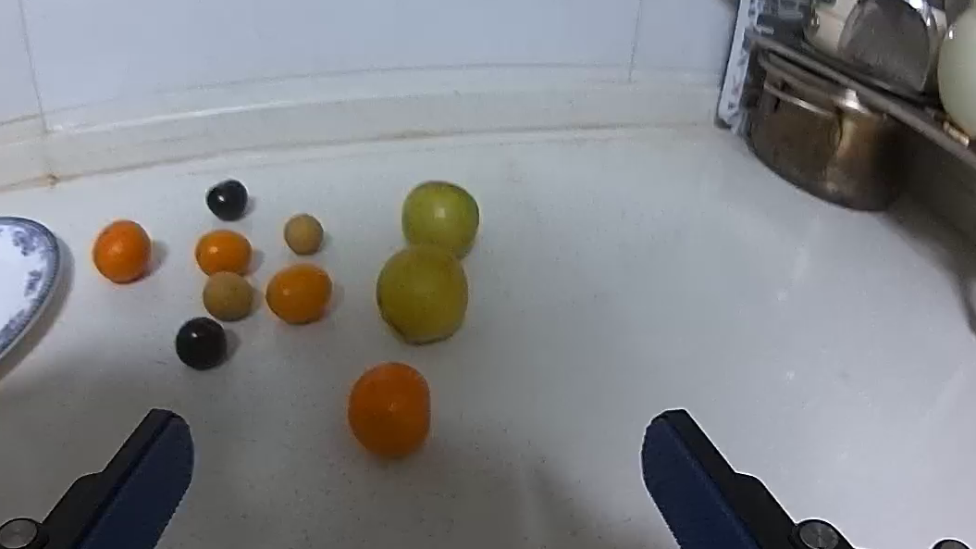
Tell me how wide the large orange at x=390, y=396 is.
Just about 3.4 cm.
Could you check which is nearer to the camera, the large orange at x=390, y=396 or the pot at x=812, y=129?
That's the large orange.
